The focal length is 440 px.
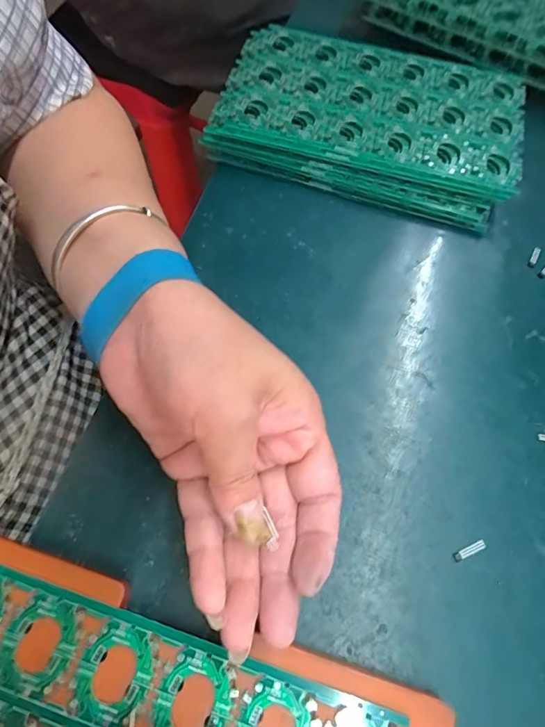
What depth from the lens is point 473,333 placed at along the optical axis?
0.273 m

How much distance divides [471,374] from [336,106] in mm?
212

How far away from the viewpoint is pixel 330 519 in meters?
0.184

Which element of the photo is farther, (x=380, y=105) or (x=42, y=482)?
(x=380, y=105)

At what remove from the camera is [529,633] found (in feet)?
0.677

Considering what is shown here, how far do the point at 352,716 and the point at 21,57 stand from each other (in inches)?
12.90

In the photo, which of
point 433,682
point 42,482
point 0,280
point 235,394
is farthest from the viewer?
point 42,482

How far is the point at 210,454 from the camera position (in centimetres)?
17.1

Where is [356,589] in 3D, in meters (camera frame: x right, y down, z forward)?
(0.040, 0.108, 0.210)

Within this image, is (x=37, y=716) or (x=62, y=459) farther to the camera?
(x=62, y=459)

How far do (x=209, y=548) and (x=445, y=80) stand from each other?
376mm

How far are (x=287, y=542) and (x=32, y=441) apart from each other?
170 mm

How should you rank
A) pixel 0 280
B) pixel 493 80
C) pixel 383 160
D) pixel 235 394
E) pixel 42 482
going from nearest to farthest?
pixel 235 394 → pixel 0 280 → pixel 42 482 → pixel 383 160 → pixel 493 80

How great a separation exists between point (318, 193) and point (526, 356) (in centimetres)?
17.7

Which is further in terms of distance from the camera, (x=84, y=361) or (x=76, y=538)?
(x=84, y=361)

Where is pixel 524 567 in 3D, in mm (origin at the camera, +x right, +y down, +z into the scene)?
(125, 101, 218)

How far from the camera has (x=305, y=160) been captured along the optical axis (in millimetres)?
307

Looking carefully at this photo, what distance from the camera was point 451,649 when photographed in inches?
7.90

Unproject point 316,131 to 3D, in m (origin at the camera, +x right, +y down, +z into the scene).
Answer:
(0.031, -0.161, 0.304)

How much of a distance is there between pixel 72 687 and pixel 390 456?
0.176m

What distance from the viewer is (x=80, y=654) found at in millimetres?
181

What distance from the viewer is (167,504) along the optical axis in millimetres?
222

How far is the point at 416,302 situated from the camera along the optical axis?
281mm
